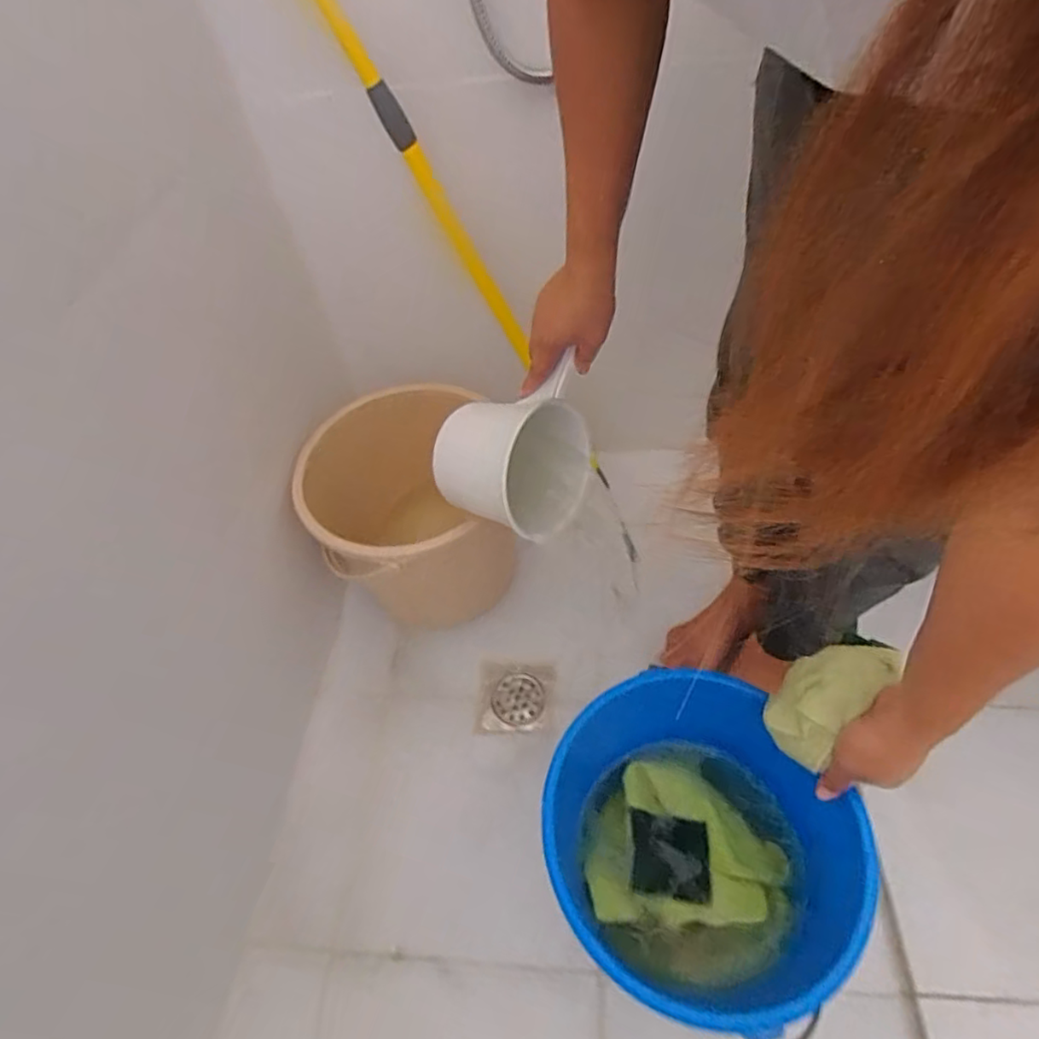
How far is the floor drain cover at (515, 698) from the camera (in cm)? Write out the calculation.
Edges: (479, 696), (553, 696)
True size ≈ 10.3 cm
Apparent size = 553 − 479 = 74 px
Focal length ≈ 610 px
Distance = focal length × true size / apparent size = 610 × 10.3 / 74 = 84.9 cm
